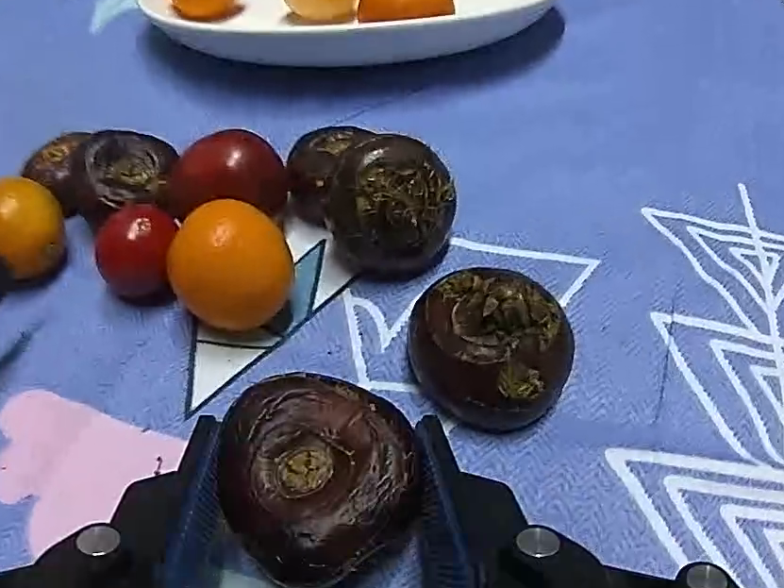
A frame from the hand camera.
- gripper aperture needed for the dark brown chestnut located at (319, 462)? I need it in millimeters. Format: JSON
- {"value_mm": 41}
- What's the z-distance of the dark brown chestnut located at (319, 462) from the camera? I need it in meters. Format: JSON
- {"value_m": 0.107}
